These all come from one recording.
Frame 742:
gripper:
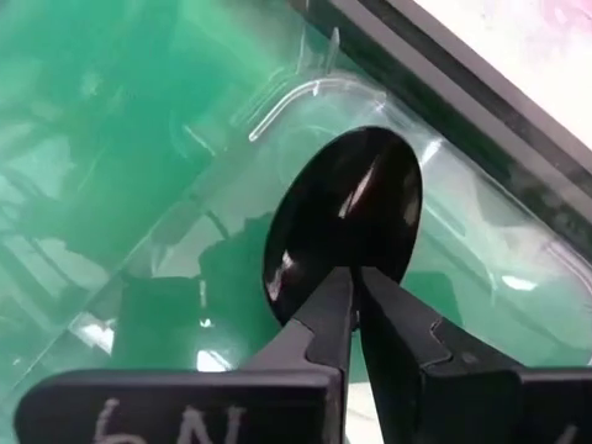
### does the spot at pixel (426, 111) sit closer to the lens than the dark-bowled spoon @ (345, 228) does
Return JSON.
{"estimate": false}

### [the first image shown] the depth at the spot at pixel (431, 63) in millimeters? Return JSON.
{"estimate_mm": 124}

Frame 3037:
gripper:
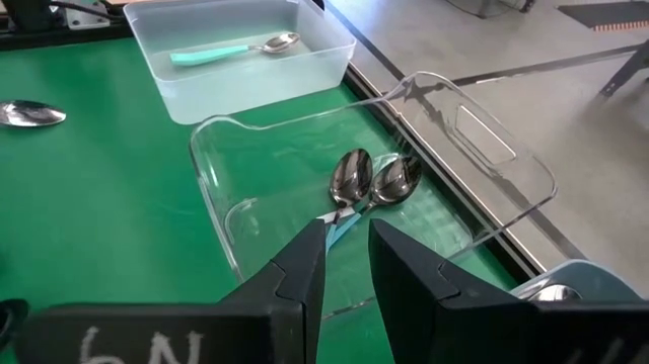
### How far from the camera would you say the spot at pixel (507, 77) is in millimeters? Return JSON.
{"estimate_mm": 2194}

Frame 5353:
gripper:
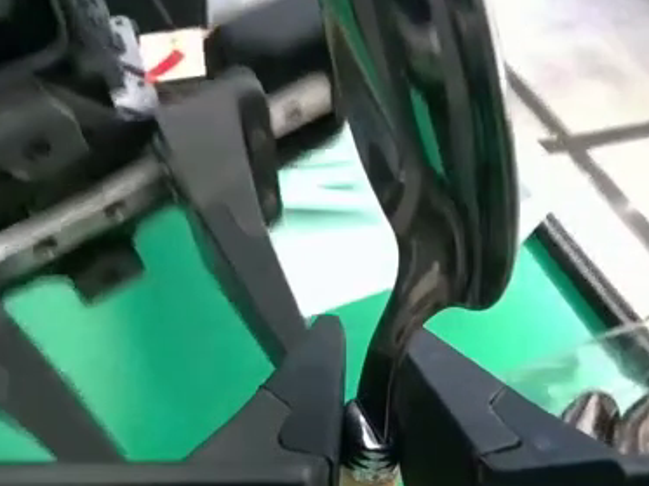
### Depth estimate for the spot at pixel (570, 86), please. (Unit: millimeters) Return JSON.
{"estimate_mm": 2138}

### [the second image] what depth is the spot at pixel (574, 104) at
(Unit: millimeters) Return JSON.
{"estimate_mm": 2095}

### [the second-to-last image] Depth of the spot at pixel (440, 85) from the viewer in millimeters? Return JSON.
{"estimate_mm": 327}

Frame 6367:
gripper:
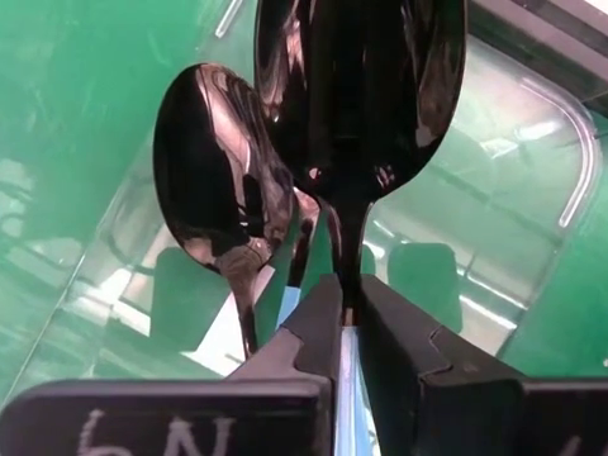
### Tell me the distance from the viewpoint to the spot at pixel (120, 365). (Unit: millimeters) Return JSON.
{"estimate_mm": 146}

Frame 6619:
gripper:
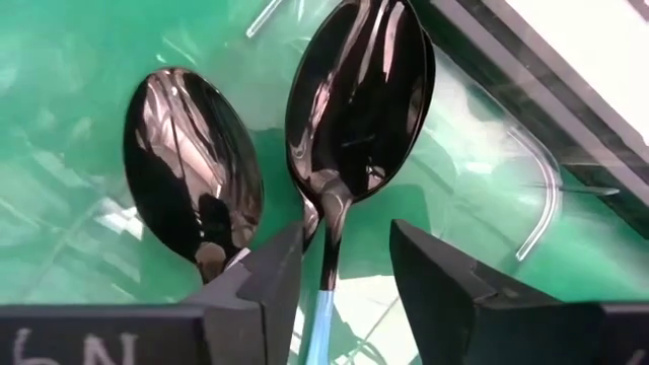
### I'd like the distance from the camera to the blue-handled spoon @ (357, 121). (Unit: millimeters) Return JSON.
{"estimate_mm": 101}

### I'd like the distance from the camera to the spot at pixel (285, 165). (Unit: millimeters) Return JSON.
{"estimate_mm": 124}

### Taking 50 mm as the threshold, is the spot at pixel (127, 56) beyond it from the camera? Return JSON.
{"estimate": true}

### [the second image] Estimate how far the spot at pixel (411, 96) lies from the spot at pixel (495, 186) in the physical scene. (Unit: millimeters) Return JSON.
{"estimate_mm": 123}

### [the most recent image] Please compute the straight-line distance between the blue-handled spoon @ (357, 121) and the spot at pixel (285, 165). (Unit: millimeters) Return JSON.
{"estimate_mm": 36}

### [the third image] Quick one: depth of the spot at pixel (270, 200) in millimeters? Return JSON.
{"estimate_mm": 173}

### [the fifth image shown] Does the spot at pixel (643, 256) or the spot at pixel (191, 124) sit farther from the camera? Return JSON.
{"estimate": "spot at pixel (643, 256)"}

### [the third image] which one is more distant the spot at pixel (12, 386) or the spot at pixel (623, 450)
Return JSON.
{"estimate": "spot at pixel (623, 450)"}

